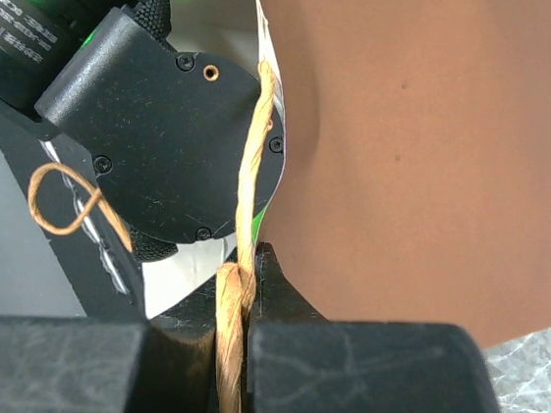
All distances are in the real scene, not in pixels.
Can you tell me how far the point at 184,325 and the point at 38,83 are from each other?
0.130m

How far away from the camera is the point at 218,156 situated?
0.112m

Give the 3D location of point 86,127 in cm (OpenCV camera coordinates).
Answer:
(-4.9, -2.1, 9.9)

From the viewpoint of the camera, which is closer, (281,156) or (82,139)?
(82,139)

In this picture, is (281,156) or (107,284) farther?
(107,284)

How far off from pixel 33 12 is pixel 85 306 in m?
0.364

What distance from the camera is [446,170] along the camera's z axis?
22.1 centimetres

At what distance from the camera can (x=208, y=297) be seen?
0.302 ft

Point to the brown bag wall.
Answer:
[408,147]

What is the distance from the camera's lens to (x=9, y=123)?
44.0 cm

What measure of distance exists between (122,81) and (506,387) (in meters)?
0.475

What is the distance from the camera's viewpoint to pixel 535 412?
0.407 metres

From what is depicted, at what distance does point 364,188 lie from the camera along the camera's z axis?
0.649 ft

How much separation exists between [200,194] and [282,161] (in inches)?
1.06

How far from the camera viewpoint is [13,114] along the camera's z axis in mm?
157

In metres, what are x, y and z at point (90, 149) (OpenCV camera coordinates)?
(-0.049, -0.015, 0.100)

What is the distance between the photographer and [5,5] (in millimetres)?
136

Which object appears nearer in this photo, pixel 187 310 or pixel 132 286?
pixel 187 310
